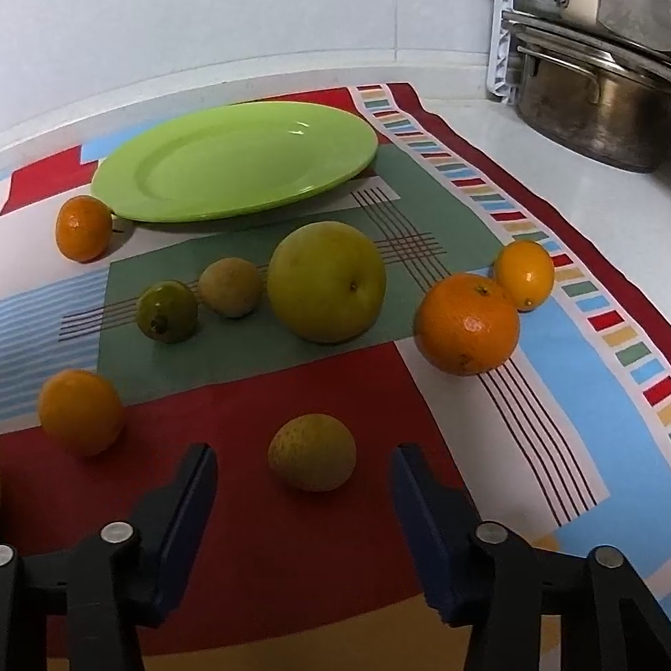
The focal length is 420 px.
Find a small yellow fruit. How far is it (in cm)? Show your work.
Location: (311, 451)
Endpoints: (267, 453), (356, 453)
Size in pixels = 356 - 267 = 89 px
Physical size ≈ 2.8 cm
Distance = focal length × physical size / size in pixels = 420 × 2.8 / 89 = 13.2 cm
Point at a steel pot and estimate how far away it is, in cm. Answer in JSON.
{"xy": [595, 103], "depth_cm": 28.4}
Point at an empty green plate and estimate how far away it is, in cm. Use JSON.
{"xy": [228, 160], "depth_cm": 31.0}
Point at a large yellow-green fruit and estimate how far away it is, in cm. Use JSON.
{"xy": [326, 292], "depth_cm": 15.3}
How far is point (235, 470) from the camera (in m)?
0.145
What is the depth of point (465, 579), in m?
0.065
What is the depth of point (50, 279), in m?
0.232
